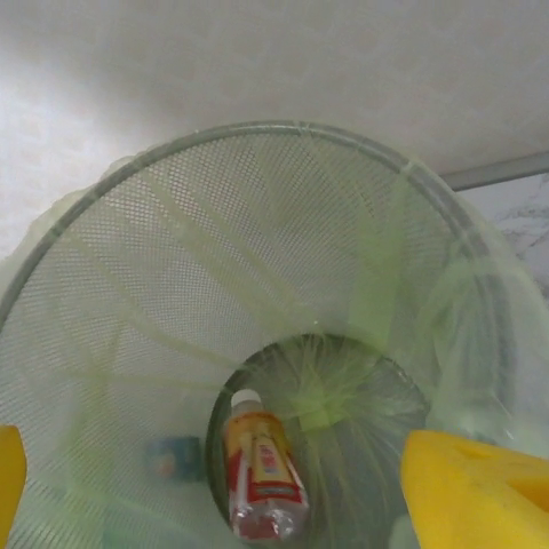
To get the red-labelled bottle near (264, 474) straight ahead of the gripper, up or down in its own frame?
down
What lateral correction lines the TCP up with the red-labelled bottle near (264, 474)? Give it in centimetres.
right: 4.3
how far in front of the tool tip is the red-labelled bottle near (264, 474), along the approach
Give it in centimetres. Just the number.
20.6
